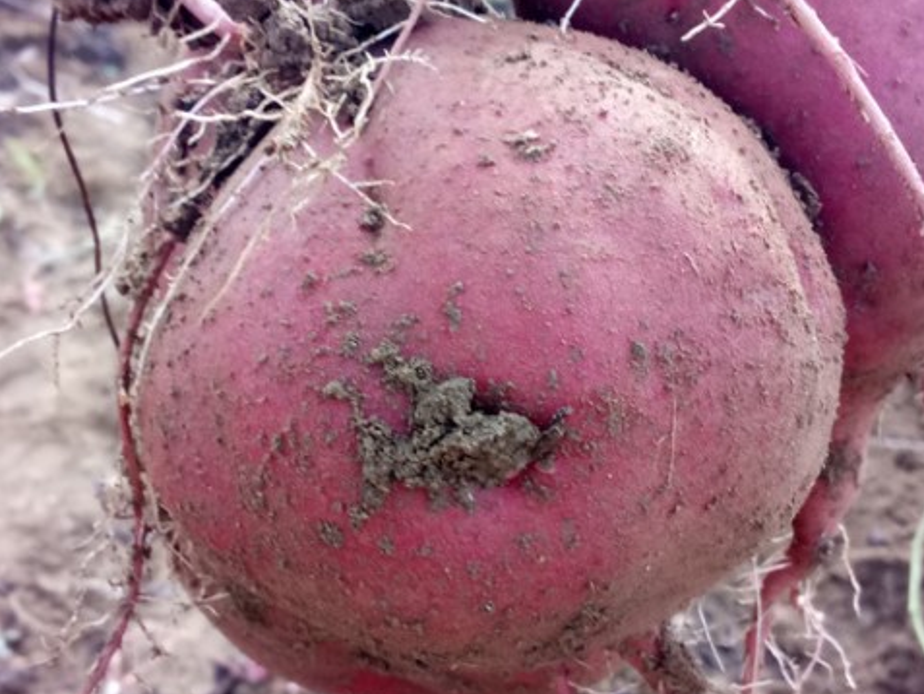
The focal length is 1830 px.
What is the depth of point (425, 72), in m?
0.368
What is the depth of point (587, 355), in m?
0.340
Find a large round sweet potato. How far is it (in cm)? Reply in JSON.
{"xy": [489, 371], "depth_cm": 33.9}
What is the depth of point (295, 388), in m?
0.345
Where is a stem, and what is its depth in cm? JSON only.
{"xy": [864, 107], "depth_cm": 35.7}
